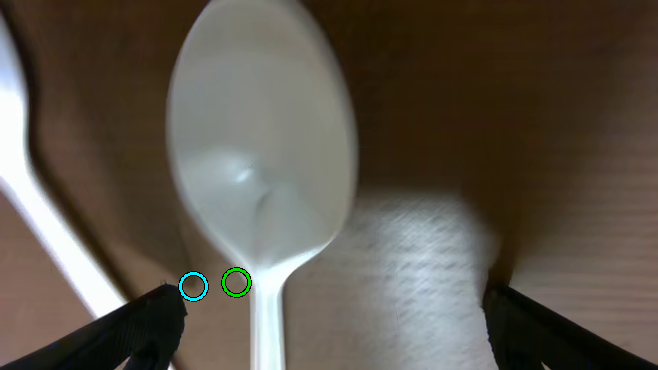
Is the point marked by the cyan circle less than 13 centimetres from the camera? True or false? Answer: true
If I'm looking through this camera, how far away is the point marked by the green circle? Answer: The depth is 10.0 centimetres.
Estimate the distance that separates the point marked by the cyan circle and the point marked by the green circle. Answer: Roughly 1.4 centimetres.
